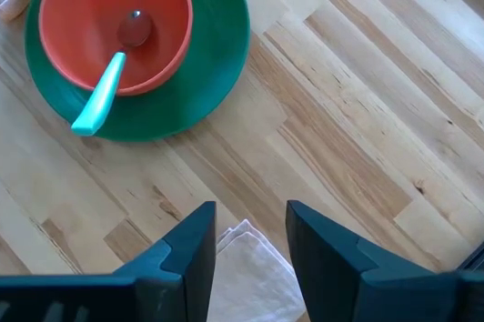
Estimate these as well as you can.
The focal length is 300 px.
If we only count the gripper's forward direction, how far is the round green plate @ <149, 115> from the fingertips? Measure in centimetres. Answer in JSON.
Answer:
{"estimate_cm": 25.3}
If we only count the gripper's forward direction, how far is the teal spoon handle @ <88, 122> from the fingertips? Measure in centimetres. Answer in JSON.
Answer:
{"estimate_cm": 13.9}
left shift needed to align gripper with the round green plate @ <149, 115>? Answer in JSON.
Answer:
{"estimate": true}
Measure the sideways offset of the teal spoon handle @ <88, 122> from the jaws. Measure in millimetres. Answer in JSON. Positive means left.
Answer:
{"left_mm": 122}
